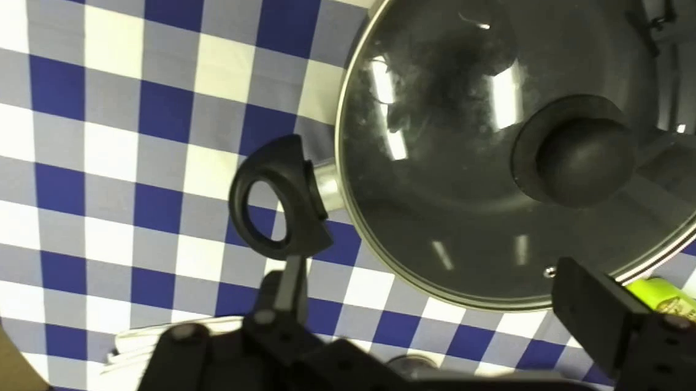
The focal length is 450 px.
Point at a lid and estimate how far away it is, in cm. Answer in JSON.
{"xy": [535, 130], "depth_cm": 23.0}
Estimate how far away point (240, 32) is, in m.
0.329
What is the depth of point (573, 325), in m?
0.148
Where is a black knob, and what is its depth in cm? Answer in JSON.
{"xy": [587, 151], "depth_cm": 20.7}
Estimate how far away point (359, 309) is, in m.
0.450
